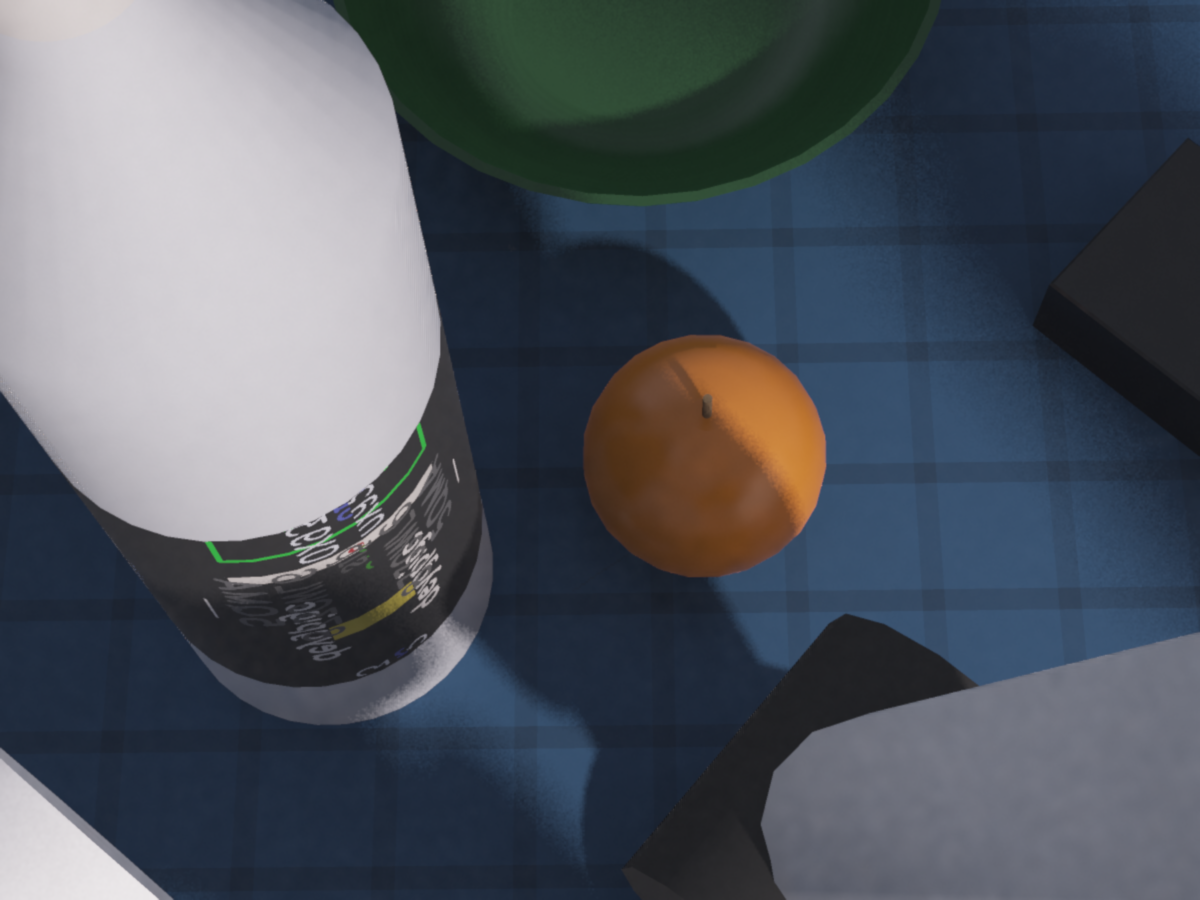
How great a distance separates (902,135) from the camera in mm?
629

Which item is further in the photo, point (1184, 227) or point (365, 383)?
point (1184, 227)

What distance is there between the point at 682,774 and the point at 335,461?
0.191 m

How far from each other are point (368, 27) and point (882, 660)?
0.279 m

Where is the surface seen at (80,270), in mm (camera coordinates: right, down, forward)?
(-83, -29, 335)

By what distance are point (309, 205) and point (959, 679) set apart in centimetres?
16.0

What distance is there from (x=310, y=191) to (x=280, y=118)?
0.014 m

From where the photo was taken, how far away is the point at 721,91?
63.2 centimetres

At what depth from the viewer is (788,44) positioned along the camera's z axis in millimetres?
636

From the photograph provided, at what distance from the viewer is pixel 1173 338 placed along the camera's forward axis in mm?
572

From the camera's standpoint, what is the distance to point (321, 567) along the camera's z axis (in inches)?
17.70

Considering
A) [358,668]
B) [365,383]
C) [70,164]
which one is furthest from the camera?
[358,668]

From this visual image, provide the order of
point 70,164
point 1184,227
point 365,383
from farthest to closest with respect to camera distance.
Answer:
1. point 1184,227
2. point 365,383
3. point 70,164

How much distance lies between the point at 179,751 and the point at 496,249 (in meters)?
0.172

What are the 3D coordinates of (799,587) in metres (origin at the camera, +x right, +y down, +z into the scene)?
(0.055, 0.038, 0.579)

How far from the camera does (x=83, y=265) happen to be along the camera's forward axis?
334mm

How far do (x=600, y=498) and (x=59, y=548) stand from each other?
0.158 meters

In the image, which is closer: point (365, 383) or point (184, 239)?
point (184, 239)

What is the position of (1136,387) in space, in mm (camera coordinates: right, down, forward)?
(151, -18, 586)

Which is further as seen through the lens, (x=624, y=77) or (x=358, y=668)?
(x=624, y=77)

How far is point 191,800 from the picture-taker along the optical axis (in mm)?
561

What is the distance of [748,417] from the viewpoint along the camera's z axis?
1.752 ft

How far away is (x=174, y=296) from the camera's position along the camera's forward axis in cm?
33.9
